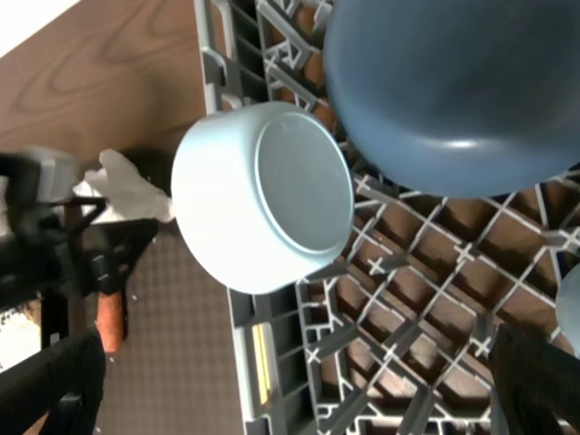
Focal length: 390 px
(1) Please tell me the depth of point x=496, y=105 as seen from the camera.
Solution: 20.5 centimeters
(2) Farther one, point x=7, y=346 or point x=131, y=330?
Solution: point x=7, y=346
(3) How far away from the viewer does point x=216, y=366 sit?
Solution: 40.7 centimeters
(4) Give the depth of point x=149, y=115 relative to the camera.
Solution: 48.4 centimeters
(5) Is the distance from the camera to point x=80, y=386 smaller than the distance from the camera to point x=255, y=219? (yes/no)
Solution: yes
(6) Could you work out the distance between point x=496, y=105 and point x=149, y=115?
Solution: 40.2 centimeters
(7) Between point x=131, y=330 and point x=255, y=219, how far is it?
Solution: 35.4 centimeters
